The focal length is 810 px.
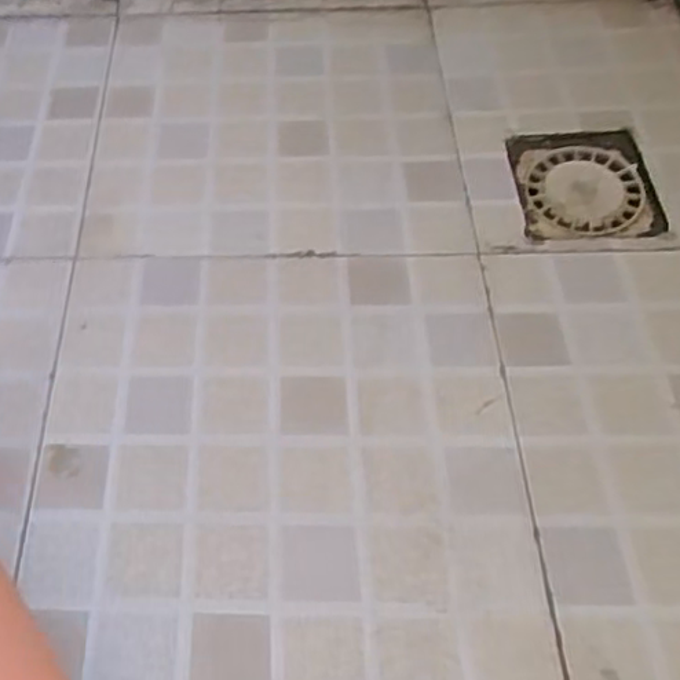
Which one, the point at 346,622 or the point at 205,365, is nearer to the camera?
the point at 346,622

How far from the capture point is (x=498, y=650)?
469 mm

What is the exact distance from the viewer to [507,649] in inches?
18.49

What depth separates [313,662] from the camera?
0.454 meters

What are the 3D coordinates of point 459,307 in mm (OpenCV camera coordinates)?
(81, -25, 590)

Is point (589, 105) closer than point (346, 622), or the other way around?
point (346, 622)

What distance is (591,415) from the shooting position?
0.550 metres

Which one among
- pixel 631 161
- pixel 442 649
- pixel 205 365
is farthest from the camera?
pixel 631 161

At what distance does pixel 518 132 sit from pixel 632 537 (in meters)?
0.339

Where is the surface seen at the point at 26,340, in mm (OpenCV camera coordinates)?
(-219, 1, 543)

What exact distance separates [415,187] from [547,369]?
17.9 cm

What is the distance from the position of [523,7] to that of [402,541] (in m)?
0.538

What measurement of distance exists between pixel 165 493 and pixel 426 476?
159 millimetres

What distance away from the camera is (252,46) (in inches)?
28.99

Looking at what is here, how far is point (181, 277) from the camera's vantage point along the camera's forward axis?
589 mm

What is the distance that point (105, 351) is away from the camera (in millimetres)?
548

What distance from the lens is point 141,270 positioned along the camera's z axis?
59.2cm

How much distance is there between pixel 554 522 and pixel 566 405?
0.080 m

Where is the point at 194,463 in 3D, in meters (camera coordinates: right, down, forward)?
(-0.092, 0.076, 0.508)

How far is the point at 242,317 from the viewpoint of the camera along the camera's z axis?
57.2cm

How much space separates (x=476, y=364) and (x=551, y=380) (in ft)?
0.158

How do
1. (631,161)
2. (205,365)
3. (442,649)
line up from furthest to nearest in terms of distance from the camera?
(631,161), (205,365), (442,649)

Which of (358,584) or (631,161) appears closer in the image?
(358,584)
